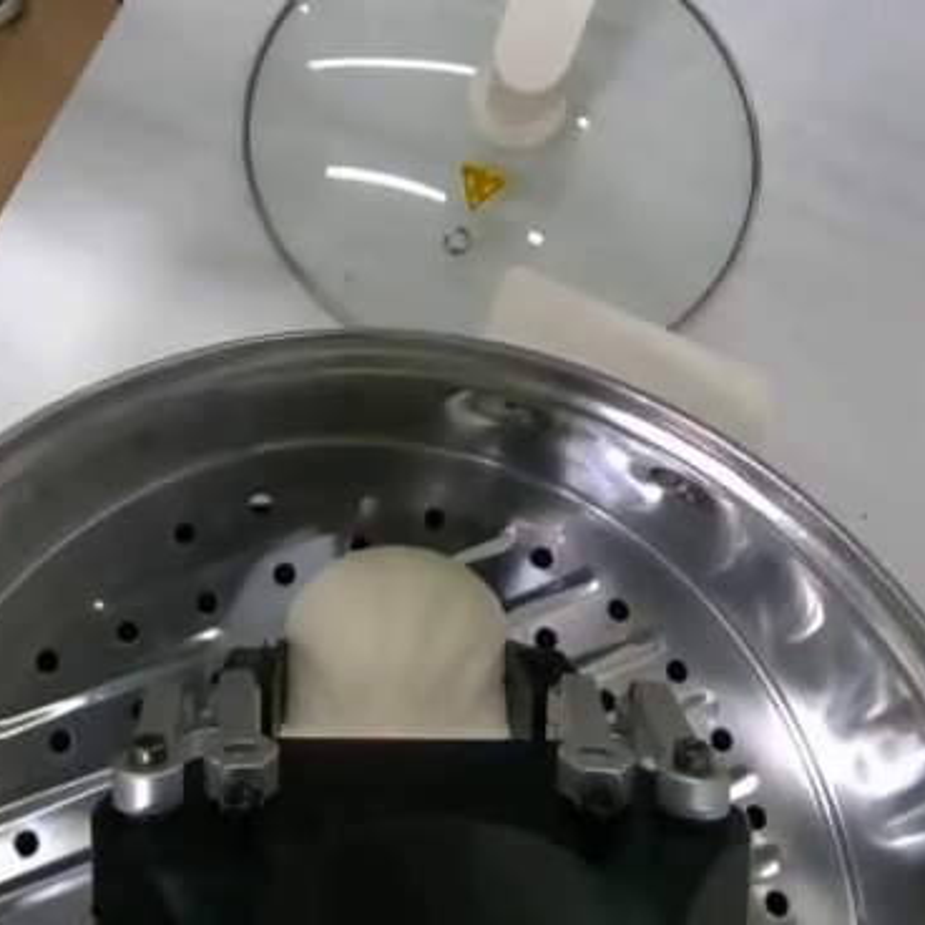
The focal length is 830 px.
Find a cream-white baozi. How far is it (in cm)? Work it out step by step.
Position in the image: (400, 642)
Edges: (287, 642), (503, 642)
Size in pixels = 503 − 287 = 216 px
Physical size ≈ 6.2 cm
Depth = focal length × physical size / size in pixels = 830 × 6.2 / 216 = 23.8 cm
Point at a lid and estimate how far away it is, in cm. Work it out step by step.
Position in the image: (370, 154)
Edges: (247, 167), (757, 167)
Size in pixels = 757 − 247 = 510 px
Physical size ≈ 28.1 cm
Depth = focal length × physical size / size in pixels = 830 × 28.1 / 510 = 45.7 cm
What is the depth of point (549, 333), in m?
0.221
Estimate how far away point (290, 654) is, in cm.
23.5
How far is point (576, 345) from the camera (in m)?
0.219
